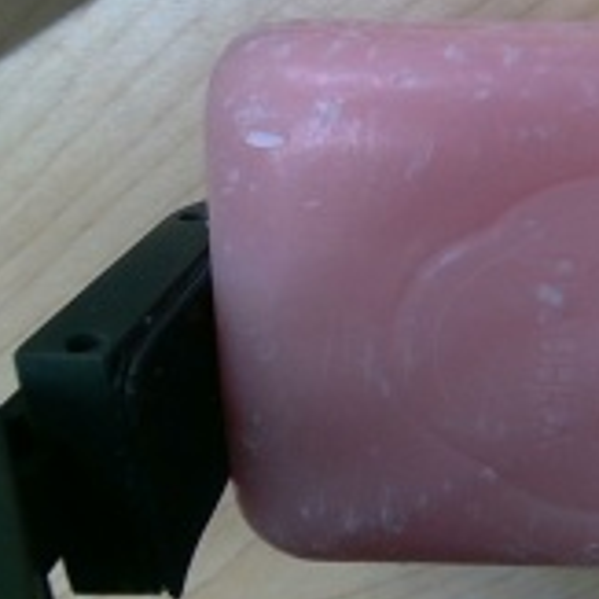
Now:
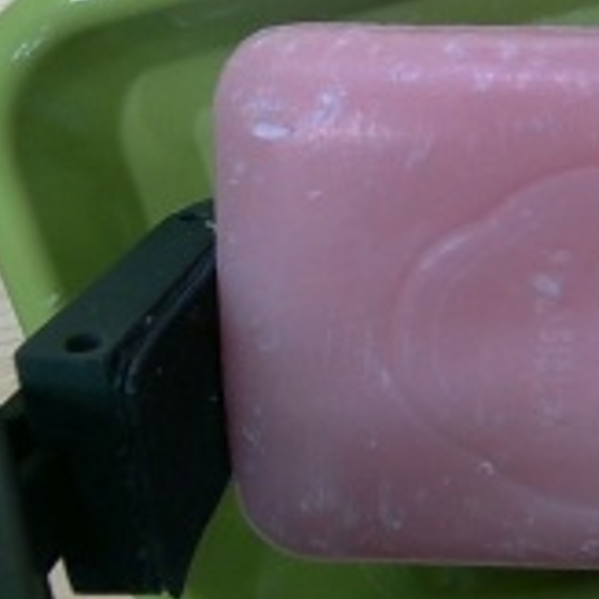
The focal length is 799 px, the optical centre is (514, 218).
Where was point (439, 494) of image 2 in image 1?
moved
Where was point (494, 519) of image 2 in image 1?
moved
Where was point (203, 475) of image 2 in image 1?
on the gripper
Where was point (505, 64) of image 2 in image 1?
moved
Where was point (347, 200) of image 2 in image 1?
moved
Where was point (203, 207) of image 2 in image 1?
on the gripper
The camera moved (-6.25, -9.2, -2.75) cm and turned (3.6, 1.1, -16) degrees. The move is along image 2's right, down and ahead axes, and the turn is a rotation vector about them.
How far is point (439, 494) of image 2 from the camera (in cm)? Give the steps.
Same point in image 1: it moved, so can't triangulate
Depth ≈ 7.2 cm
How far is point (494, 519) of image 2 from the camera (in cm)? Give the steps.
Same point in image 1: it moved, so can't triangulate
Depth ≈ 7.2 cm
